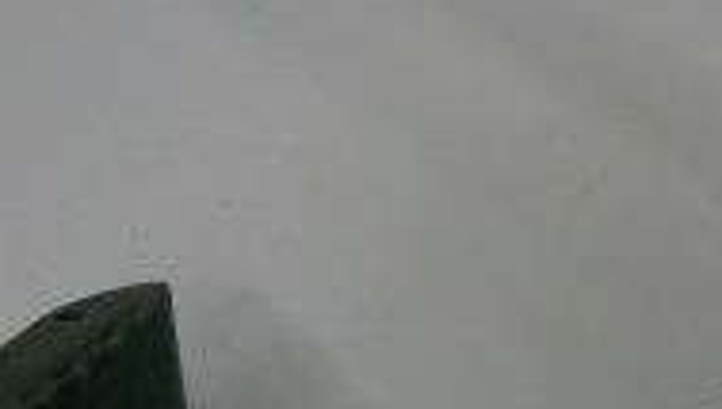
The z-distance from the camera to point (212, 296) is 111 mm.
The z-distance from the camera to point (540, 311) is 103 mm.
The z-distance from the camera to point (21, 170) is 125 mm.
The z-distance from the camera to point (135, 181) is 121 mm.
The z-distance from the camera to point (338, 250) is 111 mm.
